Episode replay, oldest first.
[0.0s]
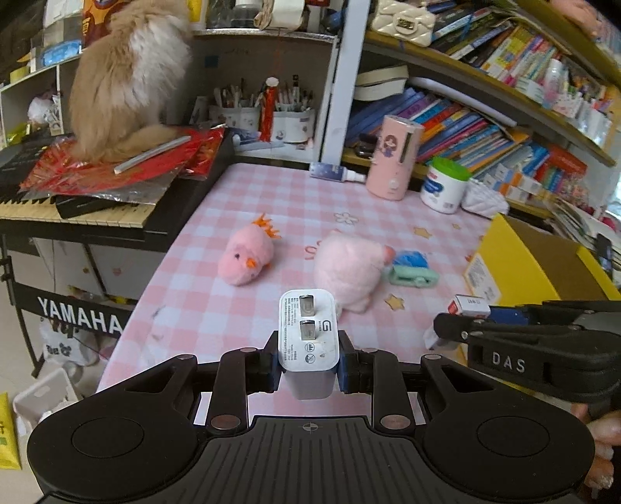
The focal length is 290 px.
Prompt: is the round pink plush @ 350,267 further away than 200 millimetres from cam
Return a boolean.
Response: true

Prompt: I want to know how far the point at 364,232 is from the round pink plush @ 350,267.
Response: 191 millimetres

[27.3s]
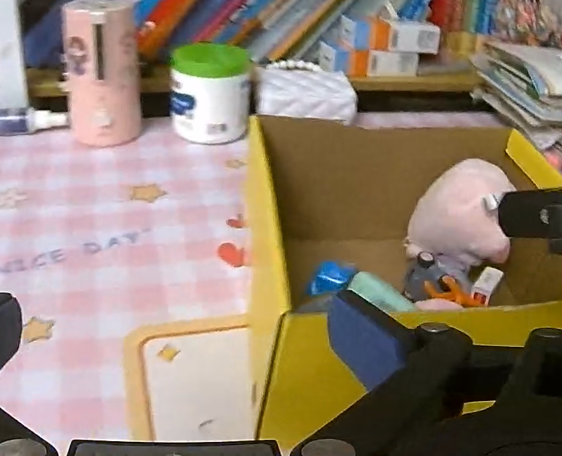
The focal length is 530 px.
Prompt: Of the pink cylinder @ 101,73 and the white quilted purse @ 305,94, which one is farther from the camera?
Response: the white quilted purse

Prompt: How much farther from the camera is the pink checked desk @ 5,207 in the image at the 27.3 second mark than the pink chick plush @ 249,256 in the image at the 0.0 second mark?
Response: 153 millimetres

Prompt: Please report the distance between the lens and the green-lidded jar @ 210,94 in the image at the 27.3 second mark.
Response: 579 millimetres

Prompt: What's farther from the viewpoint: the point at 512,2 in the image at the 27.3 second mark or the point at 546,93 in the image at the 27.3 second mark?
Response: the point at 512,2 in the image at the 27.3 second mark

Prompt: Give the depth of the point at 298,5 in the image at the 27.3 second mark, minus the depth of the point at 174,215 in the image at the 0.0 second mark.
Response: 326 millimetres

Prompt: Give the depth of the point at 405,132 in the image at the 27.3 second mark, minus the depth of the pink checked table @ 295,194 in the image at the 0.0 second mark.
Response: -104 millimetres

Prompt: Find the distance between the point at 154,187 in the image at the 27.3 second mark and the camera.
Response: 529 millimetres

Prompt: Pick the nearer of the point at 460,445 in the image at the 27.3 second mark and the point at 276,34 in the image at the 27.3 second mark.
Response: the point at 460,445 in the image at the 27.3 second mark

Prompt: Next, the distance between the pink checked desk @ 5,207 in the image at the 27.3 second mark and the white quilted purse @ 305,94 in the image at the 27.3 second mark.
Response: 379 millimetres

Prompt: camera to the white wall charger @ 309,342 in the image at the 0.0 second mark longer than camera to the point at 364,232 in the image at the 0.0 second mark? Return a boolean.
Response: false

